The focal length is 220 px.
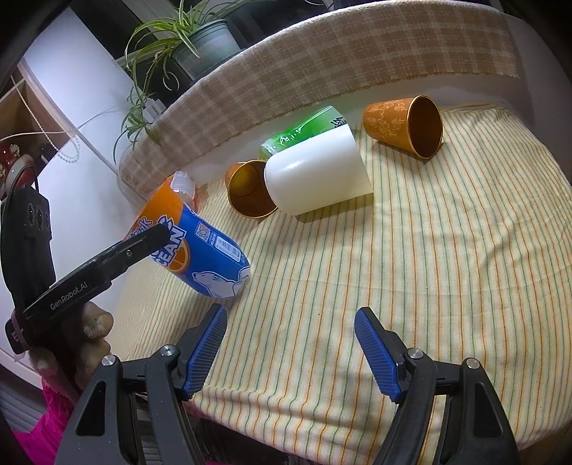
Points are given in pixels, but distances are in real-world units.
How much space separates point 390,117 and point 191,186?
0.363m

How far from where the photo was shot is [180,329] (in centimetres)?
24.7

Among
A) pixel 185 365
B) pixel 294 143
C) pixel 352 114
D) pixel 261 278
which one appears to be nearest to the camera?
pixel 185 365

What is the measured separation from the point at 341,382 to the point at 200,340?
11.0cm

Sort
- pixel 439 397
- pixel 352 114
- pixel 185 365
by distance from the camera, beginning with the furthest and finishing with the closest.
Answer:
pixel 352 114 → pixel 439 397 → pixel 185 365

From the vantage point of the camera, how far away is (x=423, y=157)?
7.86 inches

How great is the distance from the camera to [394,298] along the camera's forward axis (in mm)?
153

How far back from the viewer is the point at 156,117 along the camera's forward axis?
0.529 metres

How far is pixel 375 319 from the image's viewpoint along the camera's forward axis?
99 mm

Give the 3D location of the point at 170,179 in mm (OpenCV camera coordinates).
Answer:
(-240, -138, 385)

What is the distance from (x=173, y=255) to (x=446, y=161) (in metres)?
0.291

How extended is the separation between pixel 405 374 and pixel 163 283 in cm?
36.5

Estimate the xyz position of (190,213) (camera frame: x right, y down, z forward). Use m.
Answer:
(-0.087, -0.031, 0.179)

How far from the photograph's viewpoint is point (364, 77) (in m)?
0.237

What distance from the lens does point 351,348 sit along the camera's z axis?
14.8 cm

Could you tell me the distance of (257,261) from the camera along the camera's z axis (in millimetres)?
246

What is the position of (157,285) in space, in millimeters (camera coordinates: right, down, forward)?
(-229, 64, 333)

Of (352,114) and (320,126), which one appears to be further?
(352,114)

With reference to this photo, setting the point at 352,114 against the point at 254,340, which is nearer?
the point at 254,340

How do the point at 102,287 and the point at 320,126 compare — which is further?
the point at 320,126

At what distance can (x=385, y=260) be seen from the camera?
0.173 metres

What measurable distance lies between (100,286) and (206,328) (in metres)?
0.079

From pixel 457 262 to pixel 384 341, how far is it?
0.367 feet
